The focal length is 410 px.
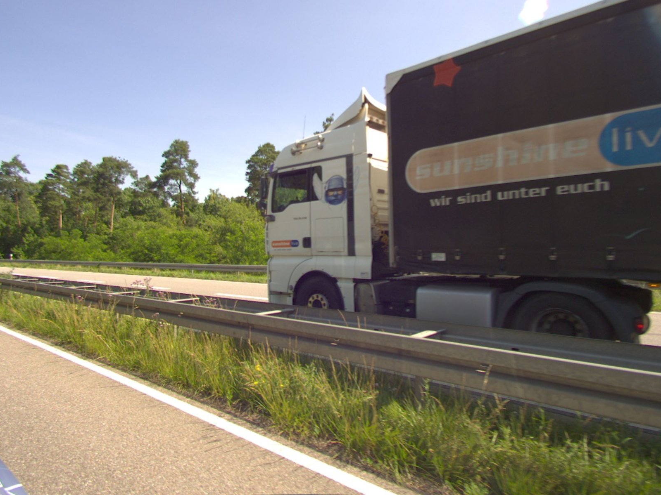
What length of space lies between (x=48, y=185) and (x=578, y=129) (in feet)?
287

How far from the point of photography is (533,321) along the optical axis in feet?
16.2

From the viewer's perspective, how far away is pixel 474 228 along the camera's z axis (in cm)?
543

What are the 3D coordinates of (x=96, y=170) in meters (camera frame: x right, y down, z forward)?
(-40.24, -12.84, 68.65)

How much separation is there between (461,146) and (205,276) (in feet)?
57.0

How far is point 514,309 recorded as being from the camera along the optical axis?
5310 mm

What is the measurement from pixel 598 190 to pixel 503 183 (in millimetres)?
943

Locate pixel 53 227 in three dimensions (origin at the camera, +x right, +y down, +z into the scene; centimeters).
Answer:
(-5235, -360, 7472)

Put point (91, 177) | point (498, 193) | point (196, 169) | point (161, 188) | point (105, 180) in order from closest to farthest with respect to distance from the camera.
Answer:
point (498, 193) → point (161, 188) → point (196, 169) → point (105, 180) → point (91, 177)

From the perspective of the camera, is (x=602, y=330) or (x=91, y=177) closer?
(x=602, y=330)

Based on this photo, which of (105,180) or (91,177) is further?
(91,177)

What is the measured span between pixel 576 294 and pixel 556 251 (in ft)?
1.72

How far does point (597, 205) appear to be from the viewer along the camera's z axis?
4528 millimetres

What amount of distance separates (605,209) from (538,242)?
2.32 ft

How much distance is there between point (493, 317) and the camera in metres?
5.48

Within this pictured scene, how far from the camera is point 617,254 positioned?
14.6 feet

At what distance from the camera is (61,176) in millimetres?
74581

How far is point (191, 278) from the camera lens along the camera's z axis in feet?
69.7

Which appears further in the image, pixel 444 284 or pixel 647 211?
pixel 444 284

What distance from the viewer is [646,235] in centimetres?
428

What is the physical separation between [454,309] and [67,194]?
87.7 metres

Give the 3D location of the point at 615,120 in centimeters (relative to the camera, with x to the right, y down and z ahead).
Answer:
(293, -128, 443)

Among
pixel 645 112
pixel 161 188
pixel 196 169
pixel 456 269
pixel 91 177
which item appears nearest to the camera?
pixel 645 112
